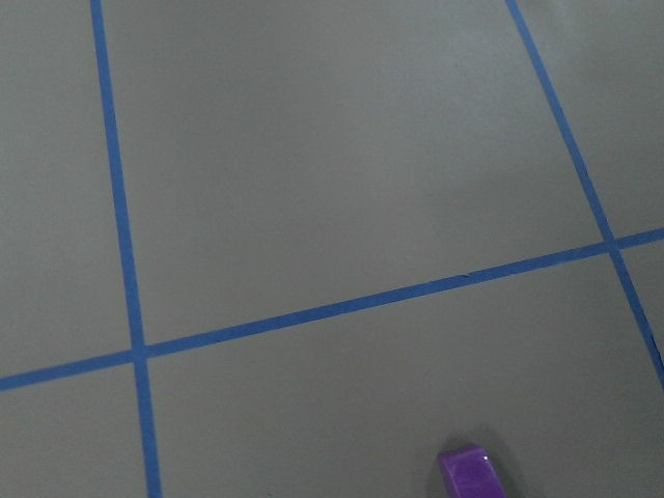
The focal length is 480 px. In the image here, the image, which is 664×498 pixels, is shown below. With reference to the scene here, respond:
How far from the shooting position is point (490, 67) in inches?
18.51

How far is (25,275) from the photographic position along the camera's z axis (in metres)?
0.395

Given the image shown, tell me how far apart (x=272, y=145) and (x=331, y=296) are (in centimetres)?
14.8

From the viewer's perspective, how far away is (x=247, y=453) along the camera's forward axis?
365 mm

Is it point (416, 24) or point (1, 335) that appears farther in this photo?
point (416, 24)

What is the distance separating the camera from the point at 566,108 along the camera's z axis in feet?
1.516

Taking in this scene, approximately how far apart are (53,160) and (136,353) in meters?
0.189

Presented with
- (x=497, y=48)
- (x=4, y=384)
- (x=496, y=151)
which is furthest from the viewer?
(x=497, y=48)

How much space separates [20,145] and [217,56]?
19.4cm

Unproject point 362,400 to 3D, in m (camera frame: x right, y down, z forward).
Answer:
(0.024, 0.117, 0.380)

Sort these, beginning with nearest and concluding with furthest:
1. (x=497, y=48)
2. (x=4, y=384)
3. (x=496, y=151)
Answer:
(x=4, y=384)
(x=496, y=151)
(x=497, y=48)

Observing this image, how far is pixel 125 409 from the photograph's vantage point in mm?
370

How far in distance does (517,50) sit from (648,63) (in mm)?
136

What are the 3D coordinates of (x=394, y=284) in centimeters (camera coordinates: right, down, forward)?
(5.2, 2.8, 40.7)

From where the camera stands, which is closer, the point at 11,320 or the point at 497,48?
the point at 11,320

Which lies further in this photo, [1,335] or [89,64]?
[89,64]

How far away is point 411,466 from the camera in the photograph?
0.368 m

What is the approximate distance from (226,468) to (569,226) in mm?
350

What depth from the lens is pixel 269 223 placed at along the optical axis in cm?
41.7

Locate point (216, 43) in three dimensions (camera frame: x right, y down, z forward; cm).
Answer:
(-11.2, -20.1, 46.3)

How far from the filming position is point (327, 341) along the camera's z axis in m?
0.391

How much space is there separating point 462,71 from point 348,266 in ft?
0.742

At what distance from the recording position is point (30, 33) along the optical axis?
1.504ft
